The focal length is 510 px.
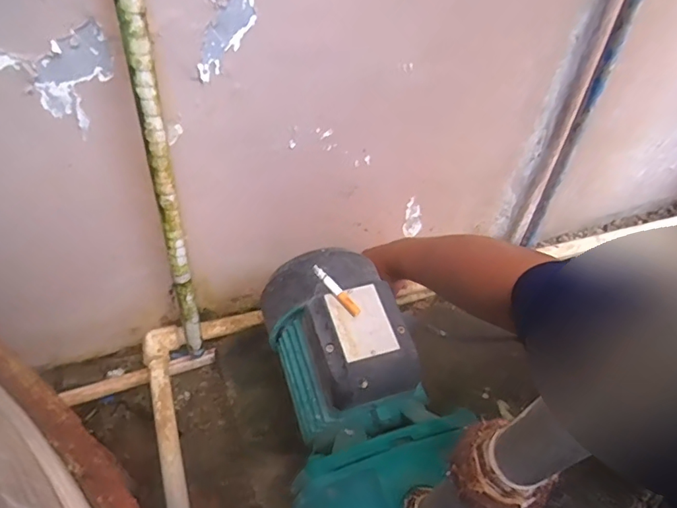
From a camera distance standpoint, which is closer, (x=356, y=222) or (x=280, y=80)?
(x=280, y=80)

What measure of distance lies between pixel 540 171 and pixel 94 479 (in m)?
0.735

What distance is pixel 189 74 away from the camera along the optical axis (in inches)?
18.85

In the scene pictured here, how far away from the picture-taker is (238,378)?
2.044ft

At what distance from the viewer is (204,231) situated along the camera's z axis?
63.3 centimetres

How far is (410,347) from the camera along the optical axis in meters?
0.451

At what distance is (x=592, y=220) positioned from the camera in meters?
1.010

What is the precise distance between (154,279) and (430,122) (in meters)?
0.418

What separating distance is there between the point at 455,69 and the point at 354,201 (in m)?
0.207

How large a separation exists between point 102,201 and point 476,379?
557 millimetres

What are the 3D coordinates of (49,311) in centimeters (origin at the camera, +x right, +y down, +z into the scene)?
(-35.1, 6.9, 62.1)

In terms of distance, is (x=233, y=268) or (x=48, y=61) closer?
(x=48, y=61)

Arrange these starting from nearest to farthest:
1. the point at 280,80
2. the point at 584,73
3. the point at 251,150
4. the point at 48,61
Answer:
the point at 48,61 → the point at 280,80 → the point at 251,150 → the point at 584,73

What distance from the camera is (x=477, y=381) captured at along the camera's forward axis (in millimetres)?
752

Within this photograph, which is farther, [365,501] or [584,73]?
[584,73]

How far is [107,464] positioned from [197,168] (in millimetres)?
359

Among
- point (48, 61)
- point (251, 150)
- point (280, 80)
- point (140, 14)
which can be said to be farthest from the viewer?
point (251, 150)

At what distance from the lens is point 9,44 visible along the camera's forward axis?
40.7cm

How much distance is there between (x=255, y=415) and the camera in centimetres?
60.8

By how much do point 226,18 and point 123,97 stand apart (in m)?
0.121

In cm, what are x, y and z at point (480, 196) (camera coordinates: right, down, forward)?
(21.9, -8.9, 79.0)

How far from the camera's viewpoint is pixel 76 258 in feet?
1.969

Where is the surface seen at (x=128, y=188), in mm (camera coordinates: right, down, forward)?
(-231, -72, 562)
